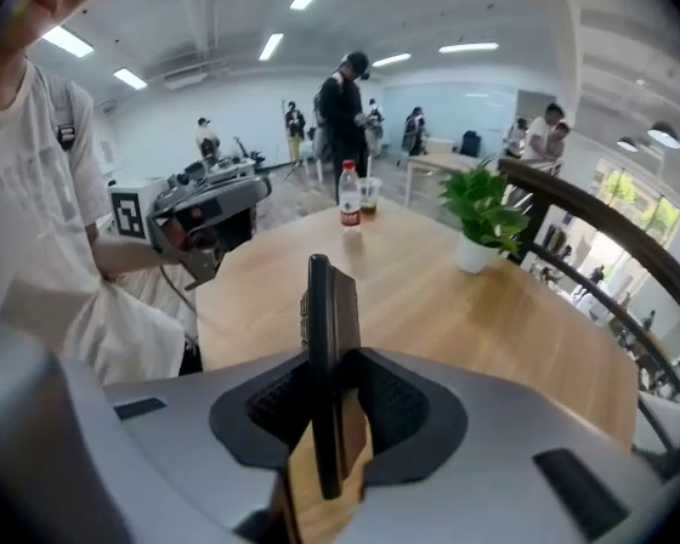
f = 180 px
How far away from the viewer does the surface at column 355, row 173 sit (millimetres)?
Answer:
450 mm
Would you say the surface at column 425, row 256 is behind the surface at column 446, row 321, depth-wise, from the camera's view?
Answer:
yes
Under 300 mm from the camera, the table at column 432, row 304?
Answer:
no
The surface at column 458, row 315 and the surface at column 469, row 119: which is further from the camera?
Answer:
the surface at column 469, row 119
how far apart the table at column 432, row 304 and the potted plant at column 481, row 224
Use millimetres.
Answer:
207 mm
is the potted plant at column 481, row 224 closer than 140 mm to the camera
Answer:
no
